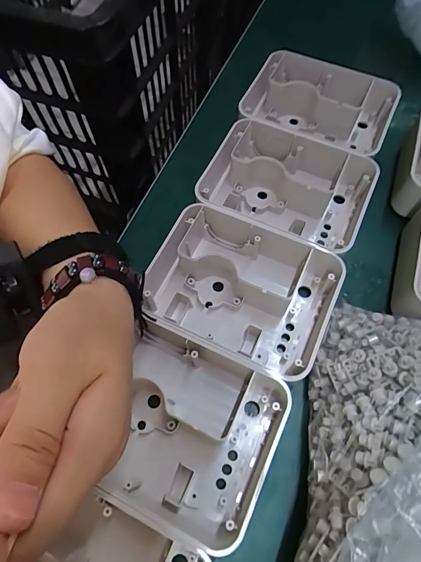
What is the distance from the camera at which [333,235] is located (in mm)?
305

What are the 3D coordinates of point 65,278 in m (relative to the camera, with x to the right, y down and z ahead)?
(-0.076, -0.002, 0.188)

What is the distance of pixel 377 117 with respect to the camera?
352 mm

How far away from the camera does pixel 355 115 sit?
1.073 ft

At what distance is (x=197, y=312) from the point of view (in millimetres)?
279

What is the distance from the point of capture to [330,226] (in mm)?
308

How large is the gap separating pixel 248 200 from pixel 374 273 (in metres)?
0.123

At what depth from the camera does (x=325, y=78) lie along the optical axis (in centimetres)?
35.3

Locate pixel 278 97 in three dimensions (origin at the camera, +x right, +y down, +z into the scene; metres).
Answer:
(0.067, -0.181, 0.352)

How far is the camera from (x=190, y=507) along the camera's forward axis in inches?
8.71

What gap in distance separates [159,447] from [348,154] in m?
0.267

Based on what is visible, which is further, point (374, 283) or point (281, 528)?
point (374, 283)

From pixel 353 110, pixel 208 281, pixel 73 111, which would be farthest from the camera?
pixel 73 111

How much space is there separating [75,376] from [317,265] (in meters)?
0.204

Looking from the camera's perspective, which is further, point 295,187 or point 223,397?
point 295,187

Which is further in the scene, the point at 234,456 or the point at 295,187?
the point at 295,187

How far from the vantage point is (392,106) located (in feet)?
1.086

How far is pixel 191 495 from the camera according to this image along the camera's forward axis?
0.736 ft

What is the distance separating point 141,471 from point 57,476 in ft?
0.396

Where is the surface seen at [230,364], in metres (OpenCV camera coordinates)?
(0.014, 0.059, 0.254)

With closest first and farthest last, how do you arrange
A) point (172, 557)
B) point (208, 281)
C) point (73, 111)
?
point (172, 557), point (208, 281), point (73, 111)

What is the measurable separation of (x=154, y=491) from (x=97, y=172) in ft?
1.317

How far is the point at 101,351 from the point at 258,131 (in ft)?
0.809
